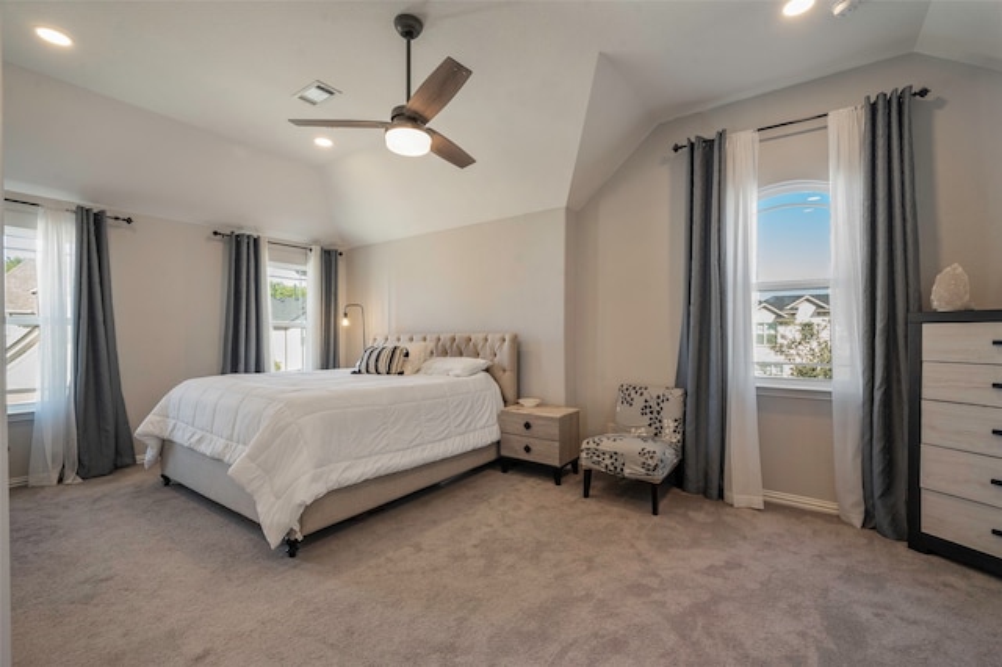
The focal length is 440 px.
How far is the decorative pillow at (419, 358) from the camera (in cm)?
455.3
